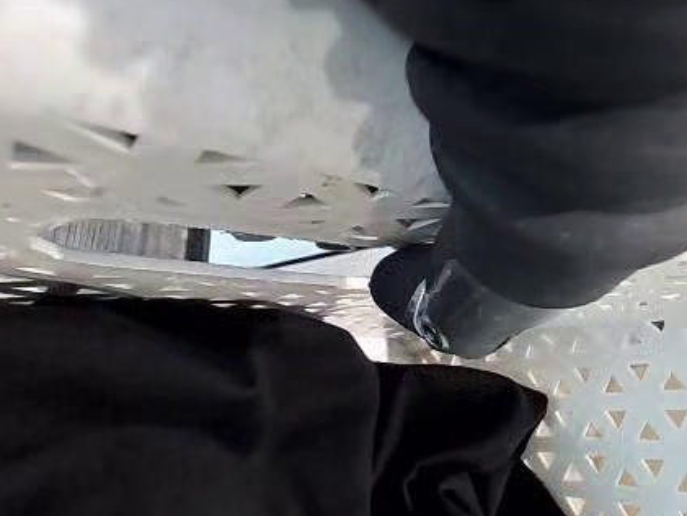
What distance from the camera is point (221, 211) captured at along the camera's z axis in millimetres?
76

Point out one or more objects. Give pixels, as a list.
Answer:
- black garment (75,461)

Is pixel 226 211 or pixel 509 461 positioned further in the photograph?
pixel 509 461

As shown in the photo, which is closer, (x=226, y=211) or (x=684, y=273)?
(x=226, y=211)

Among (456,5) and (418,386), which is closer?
(456,5)

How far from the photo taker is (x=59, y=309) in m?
0.100

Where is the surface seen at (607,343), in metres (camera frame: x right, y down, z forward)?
(0.096, 0.031, 0.177)

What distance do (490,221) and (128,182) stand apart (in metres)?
0.047

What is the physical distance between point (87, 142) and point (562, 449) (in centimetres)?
19.3

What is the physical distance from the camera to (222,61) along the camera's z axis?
5.2 cm

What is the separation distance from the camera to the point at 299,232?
89 millimetres

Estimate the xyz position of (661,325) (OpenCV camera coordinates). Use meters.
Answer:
(0.106, 0.023, 0.162)

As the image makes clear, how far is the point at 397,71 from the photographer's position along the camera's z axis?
0.062 meters

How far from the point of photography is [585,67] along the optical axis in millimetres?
45

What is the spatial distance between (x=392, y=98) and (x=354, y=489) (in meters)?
0.099

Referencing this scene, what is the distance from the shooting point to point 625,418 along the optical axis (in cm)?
17.0

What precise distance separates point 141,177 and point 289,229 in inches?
1.17

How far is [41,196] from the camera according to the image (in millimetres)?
65
